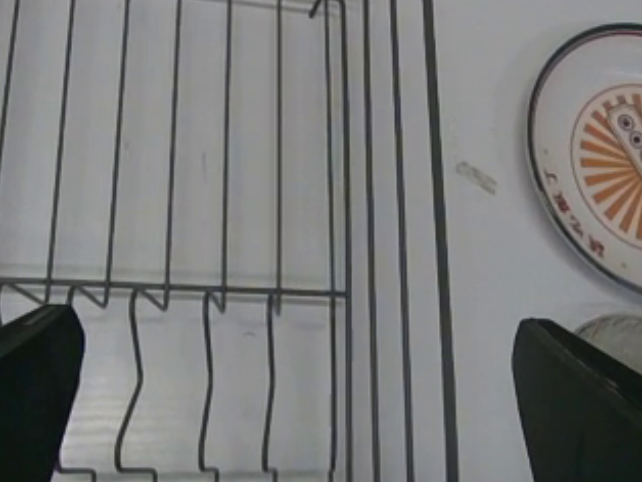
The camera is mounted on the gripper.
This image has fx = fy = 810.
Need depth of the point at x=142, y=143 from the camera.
approx. 468 mm
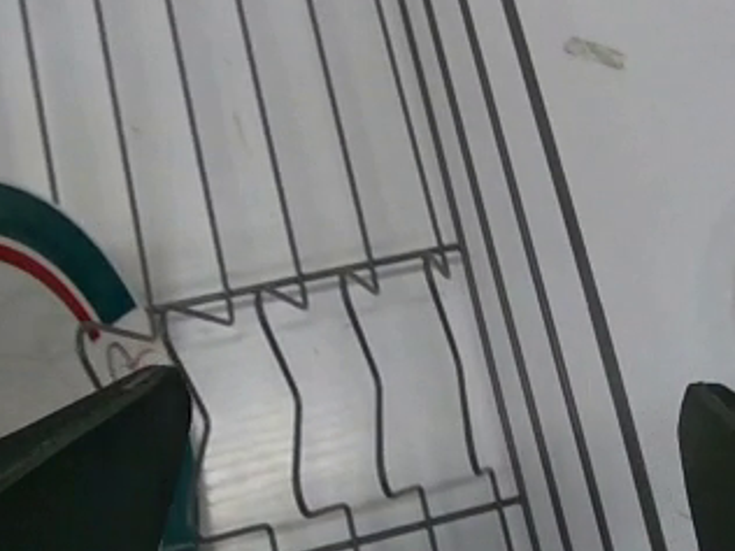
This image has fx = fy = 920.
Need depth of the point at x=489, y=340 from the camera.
approx. 406 mm
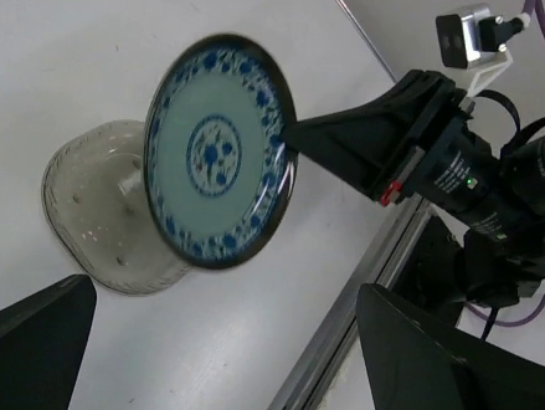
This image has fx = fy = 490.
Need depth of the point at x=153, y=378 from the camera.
approx. 387 mm
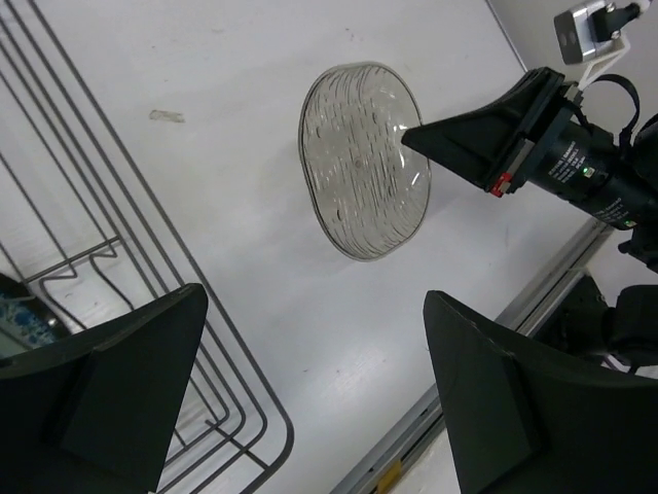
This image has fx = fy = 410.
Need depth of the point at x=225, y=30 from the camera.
approx. 424 mm
